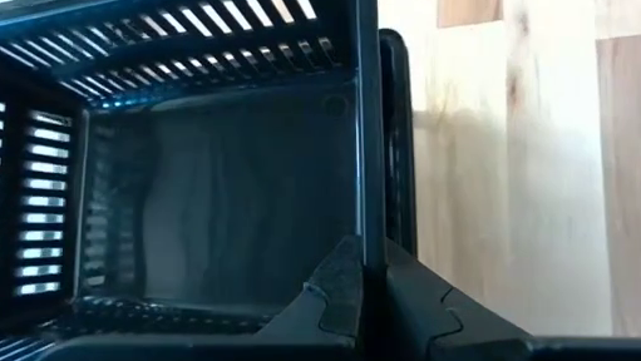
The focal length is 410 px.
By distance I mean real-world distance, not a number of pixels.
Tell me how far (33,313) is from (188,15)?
173 millimetres

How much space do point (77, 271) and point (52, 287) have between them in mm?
14

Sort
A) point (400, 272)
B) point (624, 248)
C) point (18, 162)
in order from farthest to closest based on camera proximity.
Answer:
point (18, 162) → point (624, 248) → point (400, 272)

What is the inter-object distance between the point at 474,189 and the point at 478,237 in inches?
1.03

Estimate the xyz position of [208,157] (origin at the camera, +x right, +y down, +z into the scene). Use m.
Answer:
(-0.058, -0.012, 0.214)

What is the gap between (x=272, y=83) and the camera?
20.5 cm

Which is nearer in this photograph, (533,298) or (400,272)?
(400,272)

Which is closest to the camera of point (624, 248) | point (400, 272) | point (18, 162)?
point (400, 272)

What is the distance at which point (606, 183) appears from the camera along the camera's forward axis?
7.73 inches

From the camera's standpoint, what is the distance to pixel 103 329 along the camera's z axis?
0.195 m

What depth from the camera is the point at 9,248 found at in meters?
0.213

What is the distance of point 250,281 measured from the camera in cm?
19.6

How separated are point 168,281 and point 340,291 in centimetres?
16.6

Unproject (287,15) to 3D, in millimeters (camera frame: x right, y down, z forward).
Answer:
(-13, -64, 159)

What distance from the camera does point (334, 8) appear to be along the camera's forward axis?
0.500 ft

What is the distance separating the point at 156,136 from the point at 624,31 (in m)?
0.255

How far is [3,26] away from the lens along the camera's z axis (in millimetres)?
174

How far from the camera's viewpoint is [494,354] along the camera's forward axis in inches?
1.63

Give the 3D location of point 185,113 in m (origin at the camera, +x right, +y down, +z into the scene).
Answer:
(-0.073, -0.036, 0.223)

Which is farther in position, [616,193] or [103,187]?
[103,187]

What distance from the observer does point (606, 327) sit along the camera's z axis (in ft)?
0.611

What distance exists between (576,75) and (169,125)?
8.68 inches
